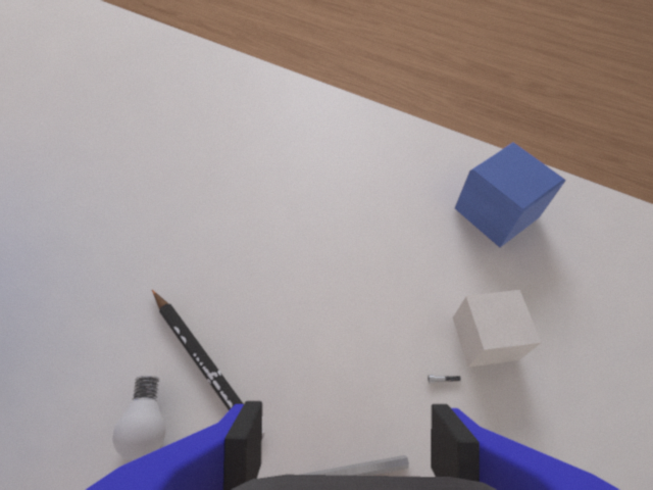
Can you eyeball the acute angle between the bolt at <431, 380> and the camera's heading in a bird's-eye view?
roughly 90 degrees

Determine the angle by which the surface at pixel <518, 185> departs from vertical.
roughly 90 degrees

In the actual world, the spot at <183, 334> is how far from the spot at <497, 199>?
roughly 7.8 in

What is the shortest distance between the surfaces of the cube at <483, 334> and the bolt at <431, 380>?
roughly 0.3 in

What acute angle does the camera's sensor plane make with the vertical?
roughly 57 degrees

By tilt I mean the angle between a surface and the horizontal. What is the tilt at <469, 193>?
roughly 90 degrees

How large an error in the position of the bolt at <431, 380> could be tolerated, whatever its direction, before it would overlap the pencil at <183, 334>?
roughly 3.5 in

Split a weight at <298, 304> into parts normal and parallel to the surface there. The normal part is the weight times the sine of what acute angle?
roughly 90 degrees

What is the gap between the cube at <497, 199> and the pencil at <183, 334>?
roughly 7.1 in

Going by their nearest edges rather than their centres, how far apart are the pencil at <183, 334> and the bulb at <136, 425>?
roughly 0.7 in

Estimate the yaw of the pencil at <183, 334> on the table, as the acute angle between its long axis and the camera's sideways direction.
roughly 49 degrees

